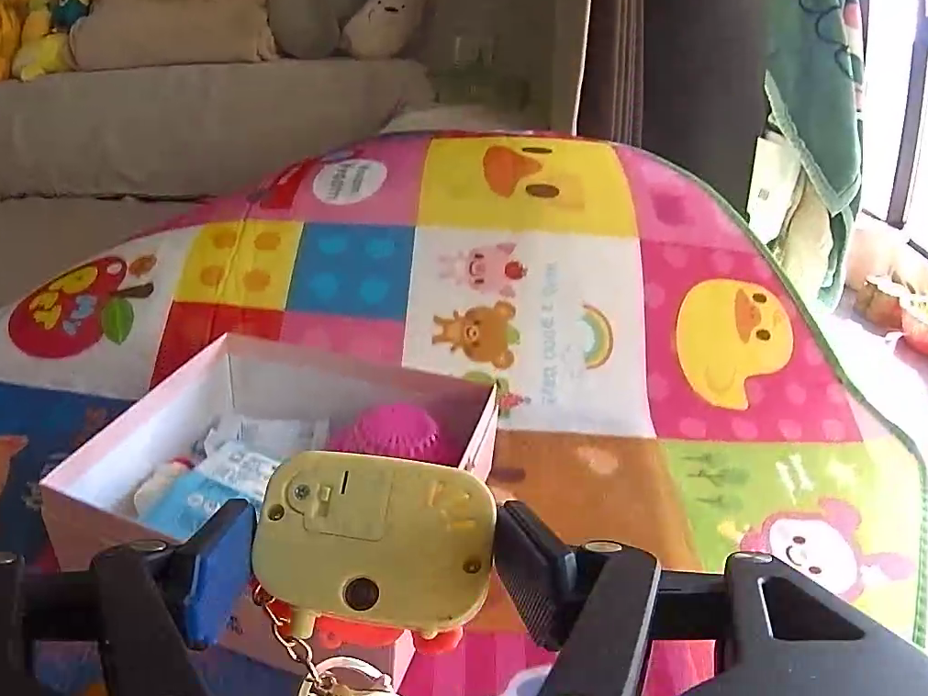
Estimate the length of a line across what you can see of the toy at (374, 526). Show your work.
Real size ≈ 3.3 cm
Edge pixels: (365, 622), (381, 458)
Size in pixels = √((381 − 365)² + (622 − 458)²) = 165 px
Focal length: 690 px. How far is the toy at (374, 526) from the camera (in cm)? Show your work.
Distance = focal length × real size ÷ size in pixels = 690 × 3.3 ÷ 165 = 13.8 cm
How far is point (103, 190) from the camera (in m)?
1.35
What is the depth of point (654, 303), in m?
0.55
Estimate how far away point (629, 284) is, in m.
0.56
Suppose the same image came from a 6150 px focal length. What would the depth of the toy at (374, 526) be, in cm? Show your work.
Distance = focal length × real size ÷ size in pixels = 6150 × 3.3 ÷ 165 = 123.0 cm
